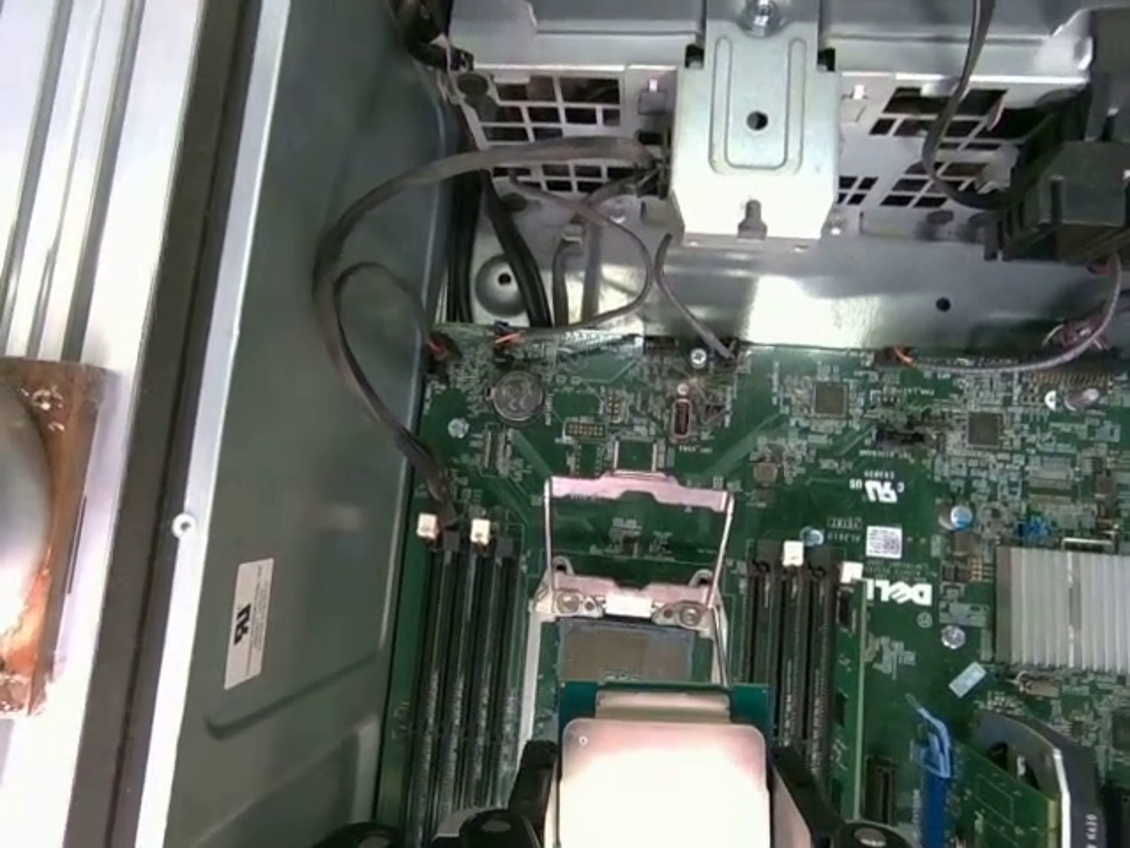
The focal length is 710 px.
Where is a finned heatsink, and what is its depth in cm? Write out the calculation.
Location: (1060, 606)
Edge pixels: (1061, 669), (1064, 552)
Size in the image = √((1064 − 1061)² + (669 − 552)²) = 117 px
True size ≈ 4.1 cm
Distance = focal length × true size ÷ size in the image = 710 × 4.1 ÷ 117 = 24.9 cm
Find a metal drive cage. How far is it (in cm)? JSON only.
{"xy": [760, 124], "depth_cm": 20.9}
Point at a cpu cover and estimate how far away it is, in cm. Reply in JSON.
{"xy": [638, 486], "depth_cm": 22.6}
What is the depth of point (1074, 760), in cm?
19.3
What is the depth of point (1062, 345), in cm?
26.4
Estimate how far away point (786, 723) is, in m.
0.256
